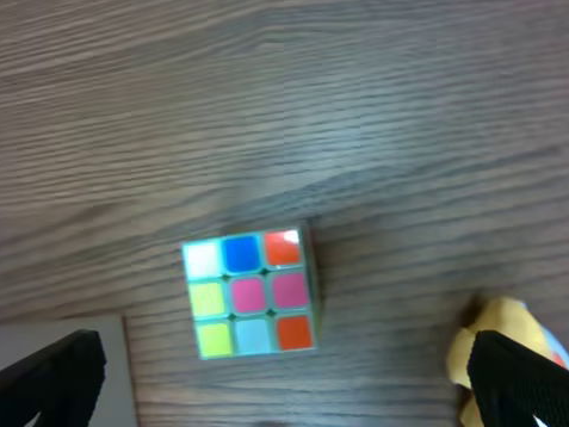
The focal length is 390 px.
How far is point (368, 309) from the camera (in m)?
0.224
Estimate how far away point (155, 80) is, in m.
0.241
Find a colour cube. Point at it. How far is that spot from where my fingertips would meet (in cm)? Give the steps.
Where the fingertips would meet: pixel (279, 353), depth ≈ 9.5 cm
Colour cube: pixel (251, 270), depth ≈ 17.6 cm
Ahead = object depth − fingertip depth = 17.6 − 9.5 = 8.1 cm
Right of the fingertips ≈ -1.3 cm
Down from the fingertips ≈ -0.8 cm
Straight-line distance = √(ahead² + right² + down²) = √(8.1² + (-1.3)² + (-0.8)²) = 8.2 cm
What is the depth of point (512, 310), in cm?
17.3
